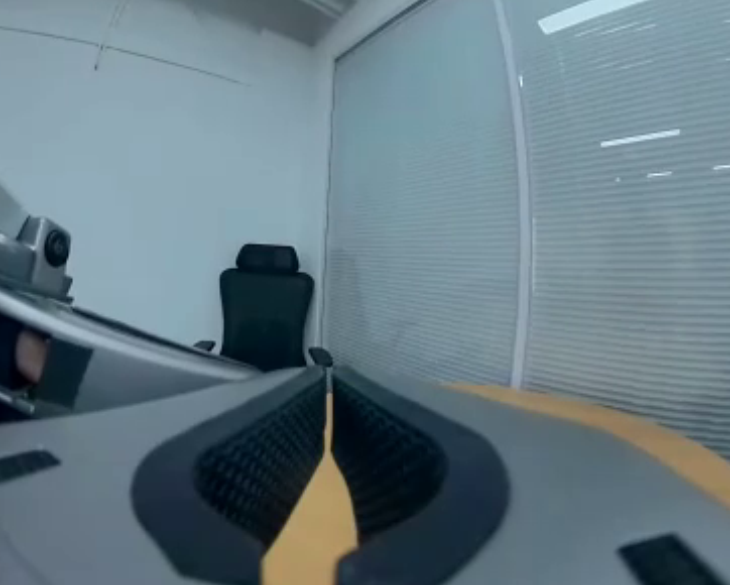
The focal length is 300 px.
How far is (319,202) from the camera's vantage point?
173.7 centimetres

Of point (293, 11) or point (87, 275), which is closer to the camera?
point (87, 275)

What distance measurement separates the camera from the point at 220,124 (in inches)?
56.91

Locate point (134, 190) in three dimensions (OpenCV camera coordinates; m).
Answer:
(-1.188, -0.469, 1.243)

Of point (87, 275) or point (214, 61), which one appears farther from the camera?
point (214, 61)

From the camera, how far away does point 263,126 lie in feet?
5.246

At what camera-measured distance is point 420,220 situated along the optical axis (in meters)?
1.248

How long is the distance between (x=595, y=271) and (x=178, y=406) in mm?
1020

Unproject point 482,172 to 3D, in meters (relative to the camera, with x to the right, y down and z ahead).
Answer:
(0.441, -0.417, 1.027)

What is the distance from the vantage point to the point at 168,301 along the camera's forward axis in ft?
4.780

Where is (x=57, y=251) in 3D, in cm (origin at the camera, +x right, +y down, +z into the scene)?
(-15.0, -1.1, 10.7)

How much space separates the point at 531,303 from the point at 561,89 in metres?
0.698

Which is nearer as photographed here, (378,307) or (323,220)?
(378,307)

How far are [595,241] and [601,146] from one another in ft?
0.917

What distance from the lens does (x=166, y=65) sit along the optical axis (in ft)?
3.857

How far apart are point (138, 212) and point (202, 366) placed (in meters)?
1.667

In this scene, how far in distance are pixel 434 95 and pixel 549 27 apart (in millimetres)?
538

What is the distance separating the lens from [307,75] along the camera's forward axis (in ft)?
5.647

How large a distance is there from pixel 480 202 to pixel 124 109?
1.796 meters

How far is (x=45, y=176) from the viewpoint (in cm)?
95.2

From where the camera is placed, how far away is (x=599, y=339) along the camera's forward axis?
0.803m
